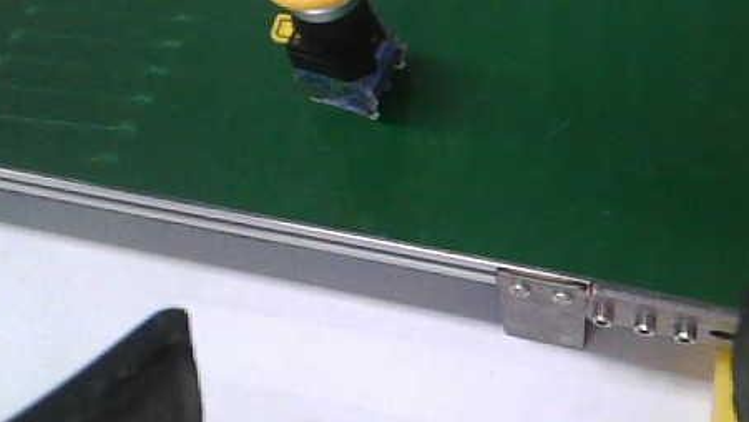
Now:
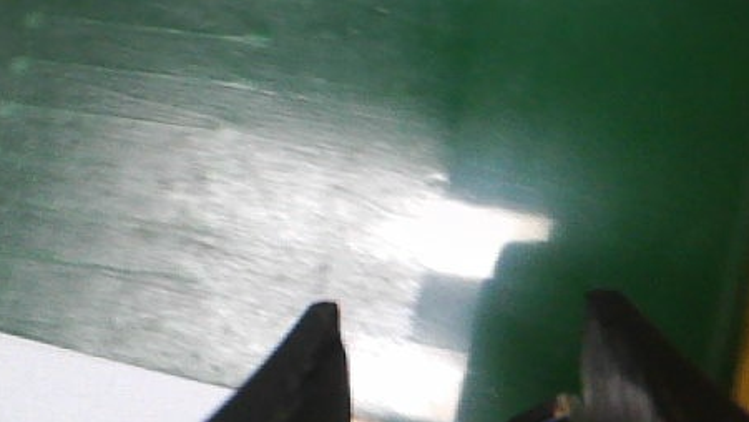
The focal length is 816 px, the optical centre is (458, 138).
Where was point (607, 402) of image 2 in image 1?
on the gripper
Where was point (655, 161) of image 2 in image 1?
[730, 101]
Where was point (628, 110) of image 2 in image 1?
[706, 70]
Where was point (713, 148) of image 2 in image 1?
out of view
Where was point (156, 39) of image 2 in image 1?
hidden
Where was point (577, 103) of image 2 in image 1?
[668, 68]
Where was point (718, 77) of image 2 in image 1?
out of view
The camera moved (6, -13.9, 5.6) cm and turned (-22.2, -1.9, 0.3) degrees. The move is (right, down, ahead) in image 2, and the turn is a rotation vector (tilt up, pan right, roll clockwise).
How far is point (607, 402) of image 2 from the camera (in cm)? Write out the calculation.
In image 1: it moves with the camera, so can't triangulate
Estimated depth: about 10.0 cm
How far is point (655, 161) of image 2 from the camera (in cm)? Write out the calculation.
In image 1: (730, 101)
Lens distortion: small
Corrected for the turn = (730, 101) rotated by (22.2, 1.9, -0.3) degrees = (789, -244)
Disparity in y = -244 - 161 = -405 px
Pixels from centre = -244 - 138 = -382 px
Depth = (focal length * move down - pixels from centre * move ahead) / disparity = (816 * (-13.9) - (-382) * 5.6) / (-405) = (-11342.4 - (-2139.2)) / (-405) = -9203.2 / (-405) = 22.7 cm
